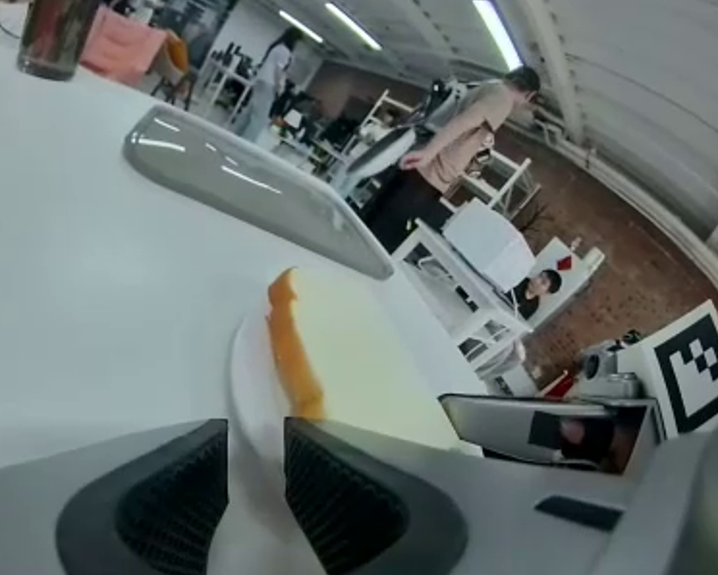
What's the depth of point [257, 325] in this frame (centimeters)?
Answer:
It's 15.9 cm away.
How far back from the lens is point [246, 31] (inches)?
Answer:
Depth: 179.0 in.
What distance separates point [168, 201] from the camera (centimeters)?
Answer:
Its depth is about 18.8 cm.
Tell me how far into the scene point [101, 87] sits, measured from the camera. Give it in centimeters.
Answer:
Maybe 25.1 cm.
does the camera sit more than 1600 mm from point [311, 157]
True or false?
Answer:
True
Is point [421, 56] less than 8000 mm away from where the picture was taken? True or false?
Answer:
True
